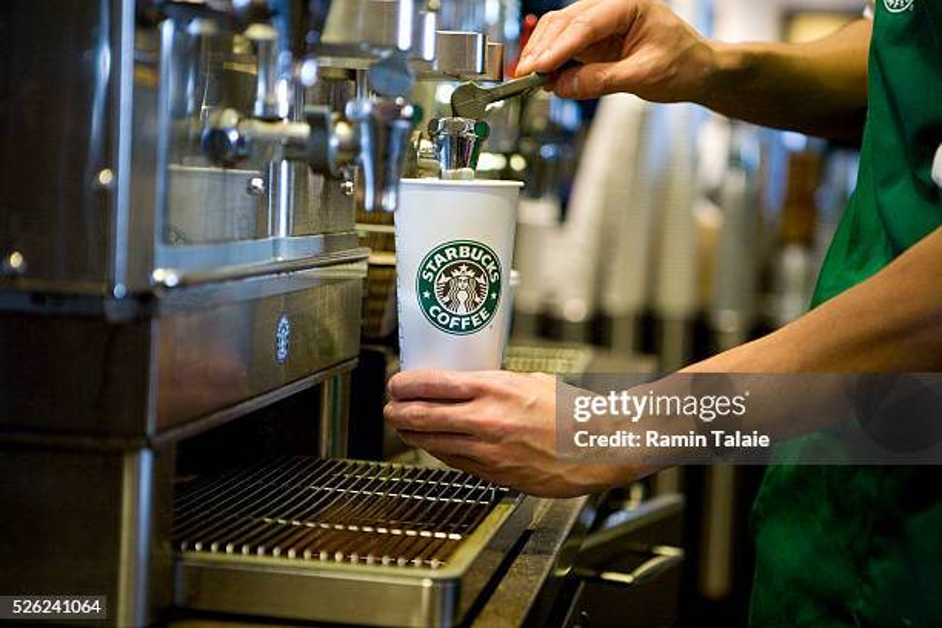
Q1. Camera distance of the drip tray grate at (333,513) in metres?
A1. 1.38

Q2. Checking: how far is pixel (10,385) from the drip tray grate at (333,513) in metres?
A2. 0.26

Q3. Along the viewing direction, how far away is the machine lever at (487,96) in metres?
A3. 1.49

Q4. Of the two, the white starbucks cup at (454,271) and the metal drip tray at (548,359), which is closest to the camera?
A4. white starbucks cup

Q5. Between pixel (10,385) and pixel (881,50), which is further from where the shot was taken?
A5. pixel (881,50)

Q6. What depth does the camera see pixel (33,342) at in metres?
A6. 1.22

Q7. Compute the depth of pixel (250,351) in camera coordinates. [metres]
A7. 1.34

